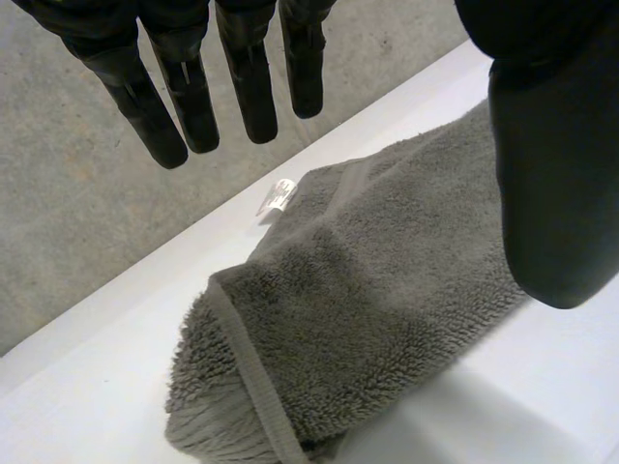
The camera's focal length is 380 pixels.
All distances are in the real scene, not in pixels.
dist the point at [160, 198] to the point at [407, 36]	509 millimetres
dist the point at [60, 174] to the point at [30, 25]	176 millimetres
dist the point at [164, 97] to the point at [121, 333]	333 millimetres
the point at [121, 333] z distance from camera	371 millimetres
